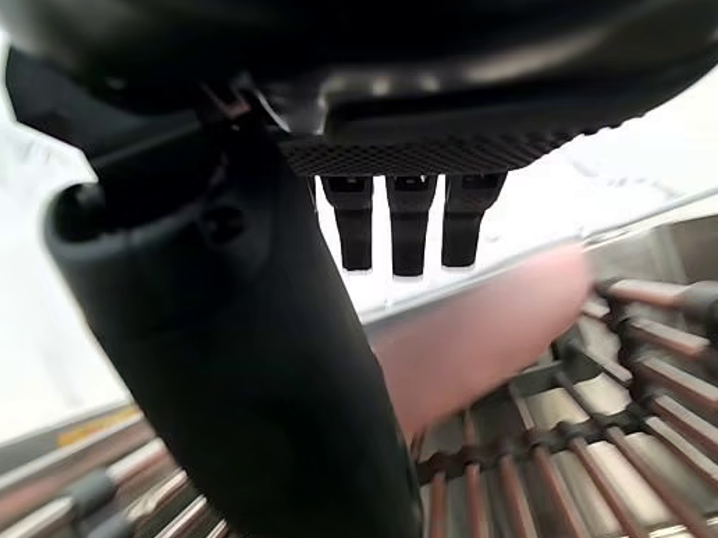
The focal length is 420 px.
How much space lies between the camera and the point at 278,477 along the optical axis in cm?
6.6

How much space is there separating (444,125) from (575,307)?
112mm

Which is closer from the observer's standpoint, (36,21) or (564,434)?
(36,21)

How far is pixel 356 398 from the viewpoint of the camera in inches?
2.68

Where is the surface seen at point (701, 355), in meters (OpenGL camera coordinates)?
(0.087, -0.022, -0.101)

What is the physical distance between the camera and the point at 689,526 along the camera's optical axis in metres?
0.080

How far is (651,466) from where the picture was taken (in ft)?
0.330

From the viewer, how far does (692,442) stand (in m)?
0.106

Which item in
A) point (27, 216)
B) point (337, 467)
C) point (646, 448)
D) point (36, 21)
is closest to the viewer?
point (36, 21)

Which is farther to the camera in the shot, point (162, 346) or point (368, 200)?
point (368, 200)

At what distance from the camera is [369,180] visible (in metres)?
0.115

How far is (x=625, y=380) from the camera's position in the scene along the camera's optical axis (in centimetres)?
13.4

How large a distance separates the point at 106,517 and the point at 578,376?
0.167 meters

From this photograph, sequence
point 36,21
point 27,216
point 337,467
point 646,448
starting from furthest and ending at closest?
1. point 27,216
2. point 646,448
3. point 337,467
4. point 36,21

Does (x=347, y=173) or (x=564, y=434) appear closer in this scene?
(x=347, y=173)

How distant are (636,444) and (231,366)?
0.374ft

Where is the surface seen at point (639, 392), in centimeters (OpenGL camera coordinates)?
(8.9, -3.9, -12.7)

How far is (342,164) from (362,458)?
0.169 feet

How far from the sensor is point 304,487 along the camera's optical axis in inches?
2.66

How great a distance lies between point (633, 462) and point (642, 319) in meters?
0.040

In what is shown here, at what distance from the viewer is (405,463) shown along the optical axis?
0.083 metres

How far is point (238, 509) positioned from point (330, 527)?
0.054 ft

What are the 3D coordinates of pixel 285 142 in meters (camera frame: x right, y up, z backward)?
(-0.011, 0.020, -0.067)
